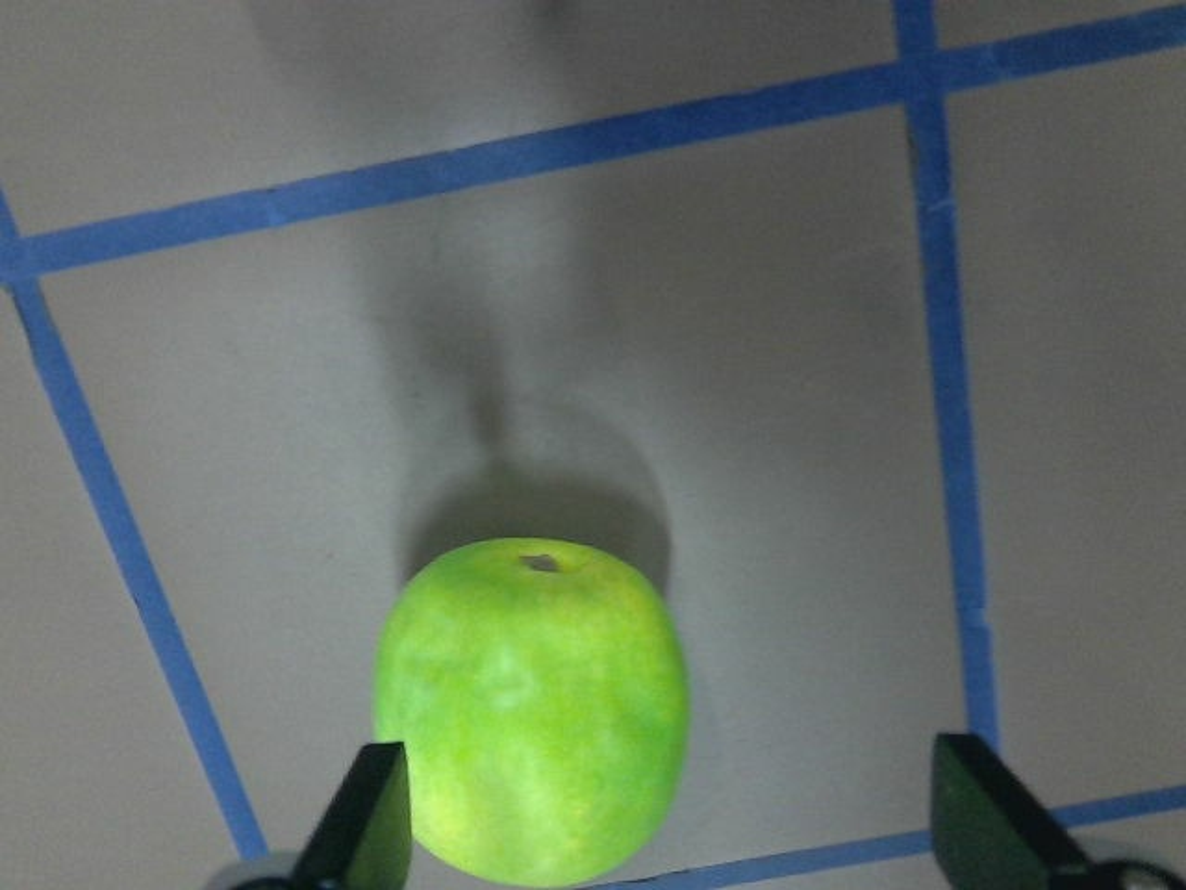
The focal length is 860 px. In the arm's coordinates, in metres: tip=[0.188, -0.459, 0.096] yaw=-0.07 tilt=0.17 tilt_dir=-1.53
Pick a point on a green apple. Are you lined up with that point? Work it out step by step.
Green apple: at (532, 681)
Where the gripper would land: (644, 615)
Offset right in the image ≈ -0.028 m
Offset up in the image ≈ -0.005 m
Image right, in the arm's axes = (cos(yaw), sin(yaw)) = (cos(-0.07), sin(-0.07)) = (0.998, -0.070)
Image up, in the arm's axes = (-sin(yaw), cos(yaw)) = (0.070, 0.998)
Move = offset right × image right + offset up × image up = -0.028 × (0.998, -0.070) + (-0.005) × (0.070, 0.998) = (-0.028, -0.003) m
Target = tip + move = (0.188, -0.459) + (-0.028, -0.003) = (0.160, -0.462) m
Distance to move = √((-0.028)² + (-0.003)²) = 0.028 m
Lined up (within 0.02 m)? 0.028 ≥ 0.02, so no
